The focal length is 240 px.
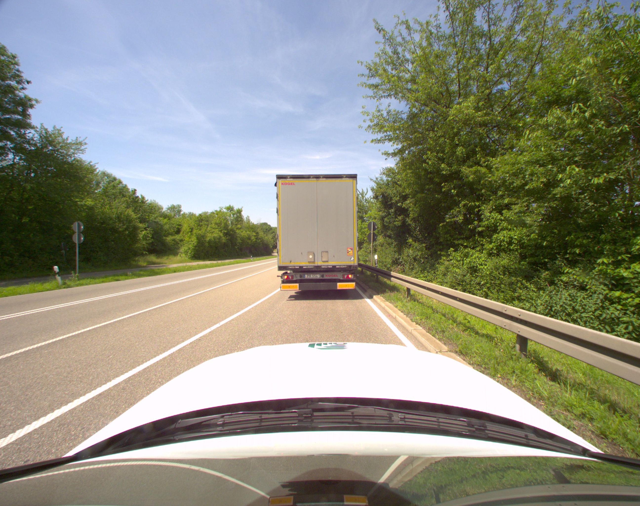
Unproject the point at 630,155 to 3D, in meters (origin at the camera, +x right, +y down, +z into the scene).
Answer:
(4.72, -1.46, 3.70)

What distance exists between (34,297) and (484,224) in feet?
51.7

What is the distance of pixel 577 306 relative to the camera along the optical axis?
4.15 metres

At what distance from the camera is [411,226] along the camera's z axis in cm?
1418

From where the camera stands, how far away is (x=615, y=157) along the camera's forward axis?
373cm

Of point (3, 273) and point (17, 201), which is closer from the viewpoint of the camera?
point (3, 273)

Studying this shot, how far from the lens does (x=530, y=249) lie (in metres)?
5.89

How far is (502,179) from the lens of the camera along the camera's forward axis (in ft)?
16.5

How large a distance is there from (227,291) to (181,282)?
5.22 m

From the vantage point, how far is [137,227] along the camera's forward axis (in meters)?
26.3

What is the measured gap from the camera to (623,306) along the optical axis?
12.7 feet

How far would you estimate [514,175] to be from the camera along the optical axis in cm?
519

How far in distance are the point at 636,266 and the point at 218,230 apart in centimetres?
5650

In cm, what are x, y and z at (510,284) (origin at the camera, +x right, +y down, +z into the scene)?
(479, 83, 616)

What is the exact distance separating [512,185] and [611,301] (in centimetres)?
257

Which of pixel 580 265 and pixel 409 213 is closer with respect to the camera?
pixel 580 265

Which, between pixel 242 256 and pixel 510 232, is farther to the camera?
pixel 242 256

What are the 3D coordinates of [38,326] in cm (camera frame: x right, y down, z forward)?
(-606, 157, 507)

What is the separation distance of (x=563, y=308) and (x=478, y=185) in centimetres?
282

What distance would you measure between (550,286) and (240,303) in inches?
293

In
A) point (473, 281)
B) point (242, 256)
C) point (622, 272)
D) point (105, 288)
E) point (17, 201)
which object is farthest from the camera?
point (242, 256)

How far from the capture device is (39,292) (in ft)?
33.2

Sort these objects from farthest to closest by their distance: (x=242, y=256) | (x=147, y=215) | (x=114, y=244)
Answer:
(x=242, y=256)
(x=147, y=215)
(x=114, y=244)
